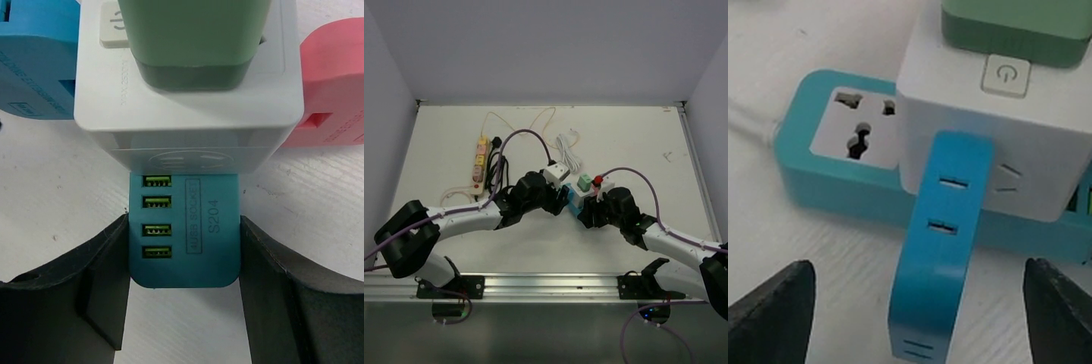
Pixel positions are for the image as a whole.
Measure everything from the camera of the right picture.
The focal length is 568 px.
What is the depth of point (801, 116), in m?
0.217
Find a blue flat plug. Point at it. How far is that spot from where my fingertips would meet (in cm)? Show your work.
Where the fingertips would meet: at (920, 270), depth ≈ 14.8 cm
Blue flat plug: at (940, 238), depth ≈ 14.3 cm
Ahead = object depth − fingertip depth = 14.3 − 14.8 = -0.5 cm
Right of the fingertips ≈ 0.5 cm
Down from the fingertips ≈ -0.9 cm
Total distance = √(ahead² + right² + down²) = √((-0.5)² + 0.5² + (-0.9)²) = 1.1 cm
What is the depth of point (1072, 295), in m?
0.115
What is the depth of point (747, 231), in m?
0.239
